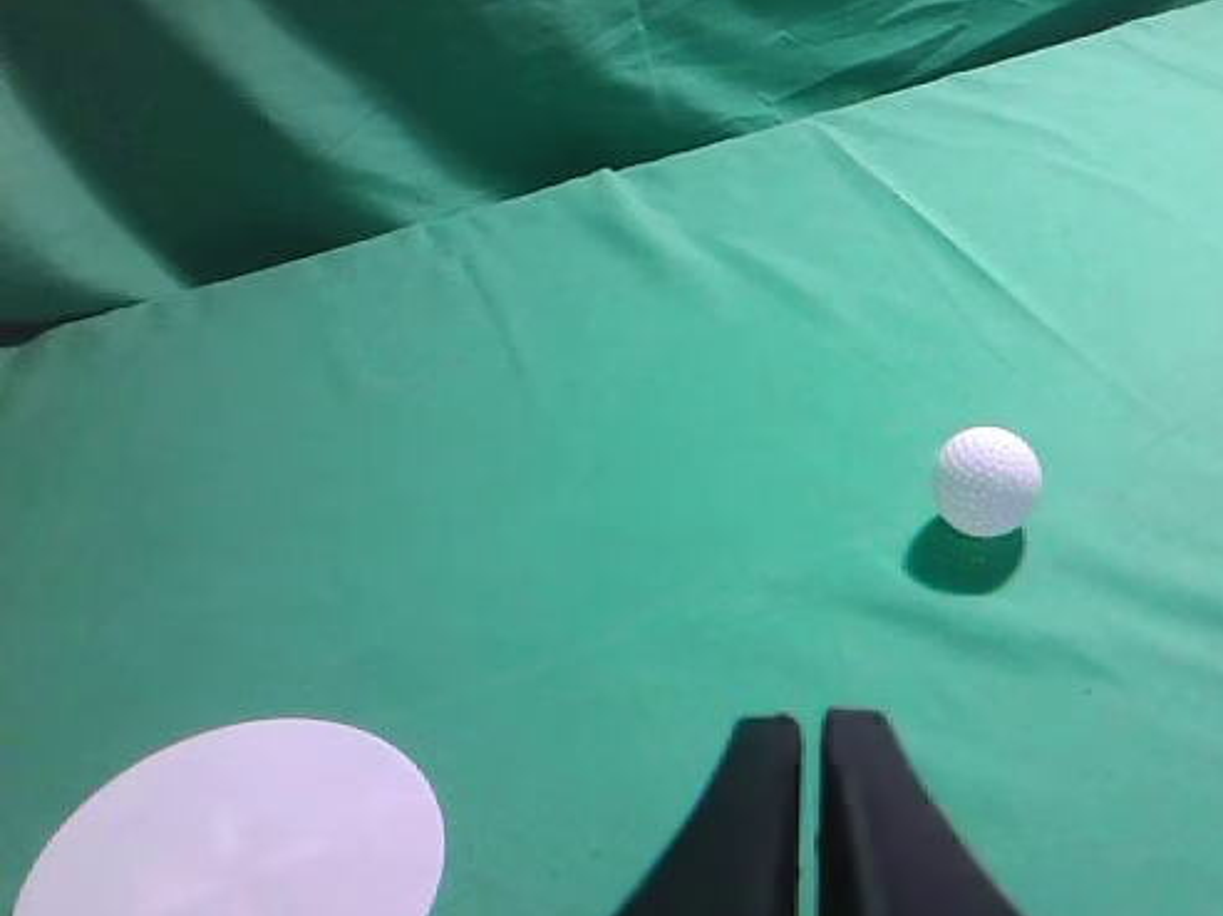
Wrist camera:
Prompt: Should the robot plan a wider path for the white round plate at (234, 892) than for the ball? Format: JSON
Response: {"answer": "yes"}

Prompt: Sliding the camera sideways to centre the ball, which way should it move, right or left? Format: JSON
Response: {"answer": "right"}

Prompt: Would turning the camera left swing it away from or toward the white round plate at (234, 892)? Format: JSON
Response: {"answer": "toward"}

